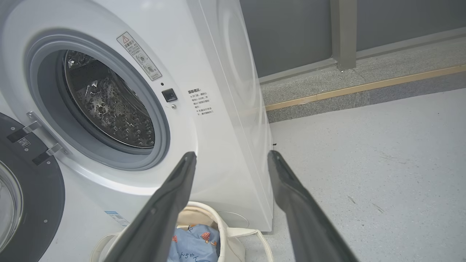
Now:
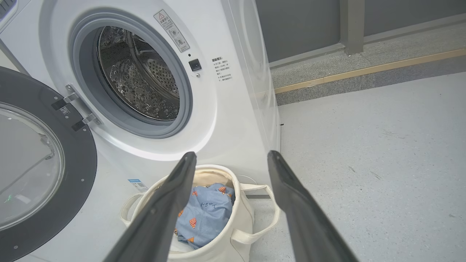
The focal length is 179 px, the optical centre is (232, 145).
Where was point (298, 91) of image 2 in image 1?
[291, 108]
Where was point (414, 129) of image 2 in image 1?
[415, 153]
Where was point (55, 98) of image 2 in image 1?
[12, 129]
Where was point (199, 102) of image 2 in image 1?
[177, 135]
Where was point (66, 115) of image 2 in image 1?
[25, 148]
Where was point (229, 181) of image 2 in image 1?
[214, 223]
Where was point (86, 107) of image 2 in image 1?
[50, 136]
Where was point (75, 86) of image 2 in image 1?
[37, 113]
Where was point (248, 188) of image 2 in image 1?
[235, 235]
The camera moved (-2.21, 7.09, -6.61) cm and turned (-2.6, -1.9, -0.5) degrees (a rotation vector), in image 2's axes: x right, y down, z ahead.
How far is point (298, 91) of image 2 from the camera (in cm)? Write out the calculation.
Match in image 1: (291, 108)
Lens distortion: small
Without the rotation = (291, 108) rotated by (2.6, 1.9, 0.5) degrees = (299, 100)
Disparity in y = 100 − 91 = 9 px, too small to triangulate
Depth ≈ 106.4 cm
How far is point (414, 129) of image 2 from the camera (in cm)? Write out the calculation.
Match in image 1: (415, 153)
Lens distortion: too large to triangulate
Depth ≈ 68.6 cm
